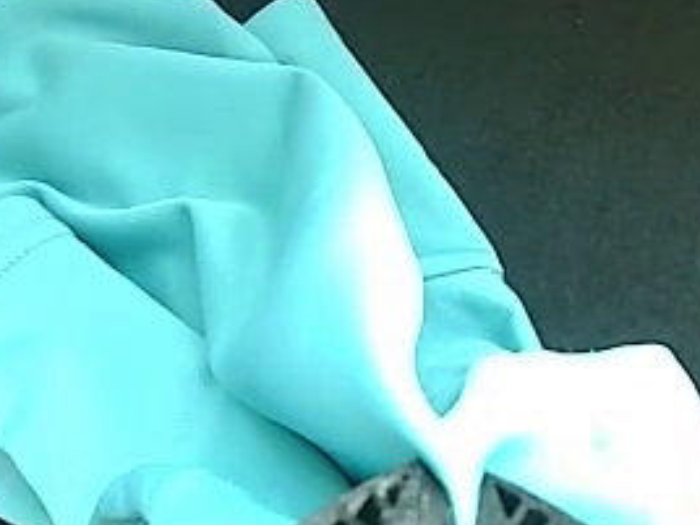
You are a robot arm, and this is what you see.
Prompt: At what distance from the camera does the spot at pixel (649, 205) appear? Tell me briefly.
Response: 334 millimetres.

Prompt: At what distance from the camera does the spot at pixel (510, 254) appear? Tell me briefly.
Response: 335 millimetres.

Prompt: At what distance from the camera does the spot at pixel (466, 82) appear? Tell me briefly.
Response: 350 millimetres.

Prompt: At what distance from the camera does the spot at pixel (636, 48) appear? Tell me briefly.
Response: 347 millimetres.

Prompt: At what distance from the camera does the spot at pixel (48, 116) appear? Tell me briefly.
Response: 305 millimetres.

Prompt: At what distance from the camera does the spot at pixel (293, 22) appear? Tell me briefly.
Response: 341 millimetres.

Prompt: Where along the depth axis is the spot at pixel (544, 63), counting from the camera? Tell me briefly.
Response: I'd estimate 349 millimetres.

